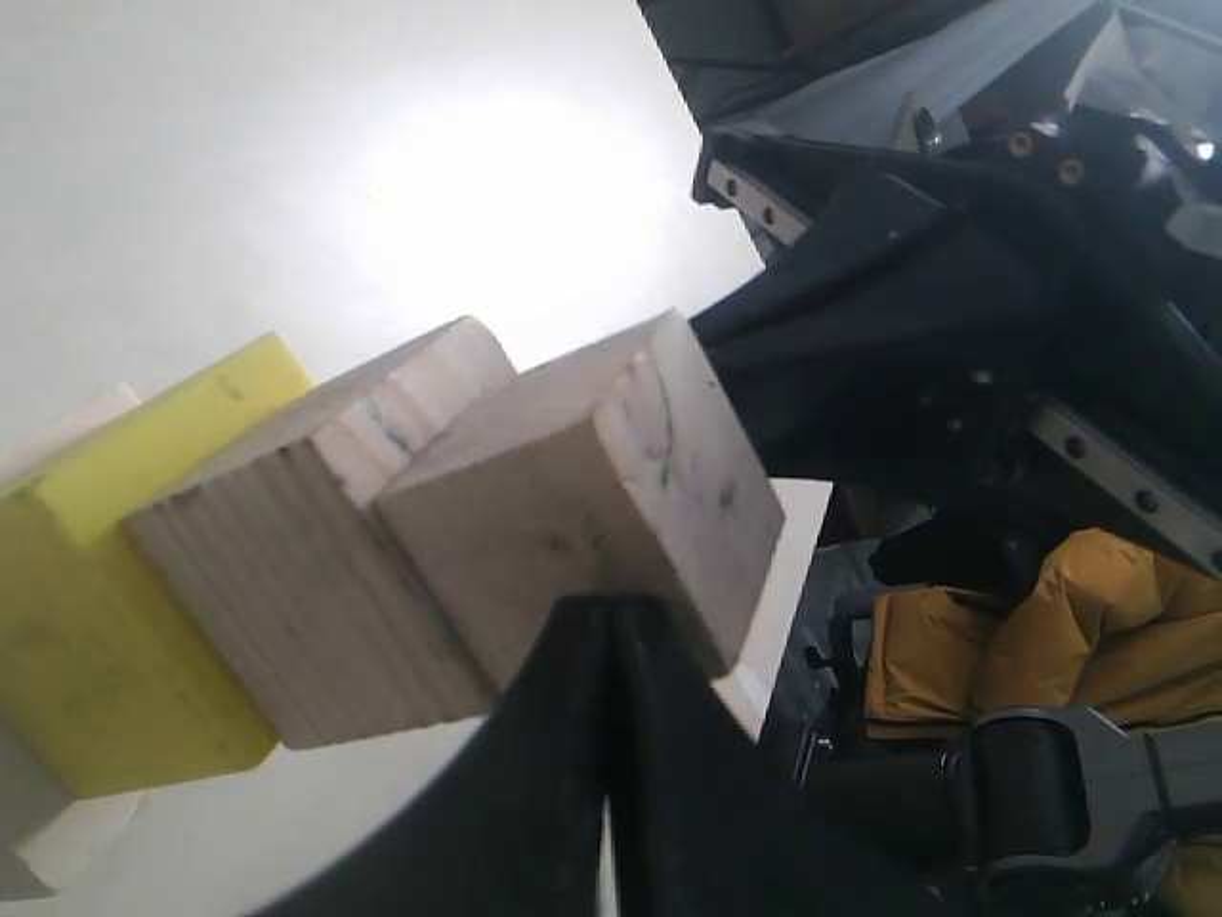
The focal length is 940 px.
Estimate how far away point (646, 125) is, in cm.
76.3
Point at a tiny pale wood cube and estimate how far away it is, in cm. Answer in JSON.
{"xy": [608, 476], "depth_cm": 11.3}
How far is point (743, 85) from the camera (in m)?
3.103
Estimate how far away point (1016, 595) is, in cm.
152.1
